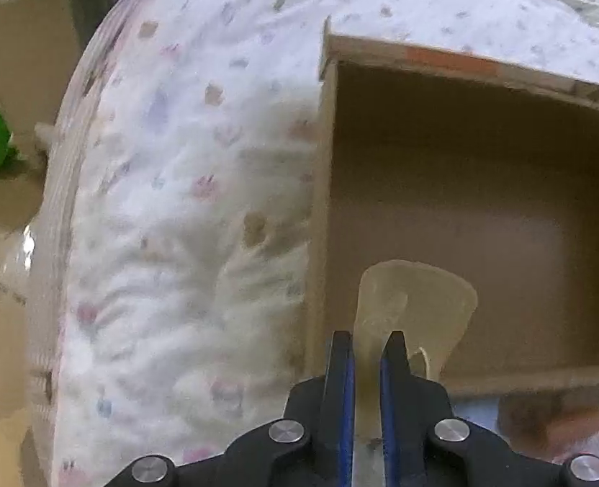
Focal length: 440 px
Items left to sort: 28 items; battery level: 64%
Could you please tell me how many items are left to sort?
28 items

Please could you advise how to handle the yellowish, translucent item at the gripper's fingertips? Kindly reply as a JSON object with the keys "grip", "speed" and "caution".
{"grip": "gentle but secure", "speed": "slow", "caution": "avoid squeezing hard or knocking it against nearby edges"}

is point (491,152) further away than 52 centimetres from cam
(Y/N)
N.

How far does the camera sit from point (8,78) in cm? Use a full sentence.
Relative to the camera, point (8,78) sits at a depth of 70.5 centimetres.

Can you measure the white patterned duvet at pixel (199,184) to point (44,10) in cm? Use a full sentence.
The segment joining the white patterned duvet at pixel (199,184) and point (44,10) has a length of 50.3 centimetres.

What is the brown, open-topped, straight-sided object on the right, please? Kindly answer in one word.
Box

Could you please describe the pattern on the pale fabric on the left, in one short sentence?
It has small, scattered motifs in soft colours such as pink, brown and blue.

Camera-to-white patterned duvet at pixel (199,184) range in cm? Use a full sentence.
The camera sees the white patterned duvet at pixel (199,184) at a depth of 34.9 centimetres.

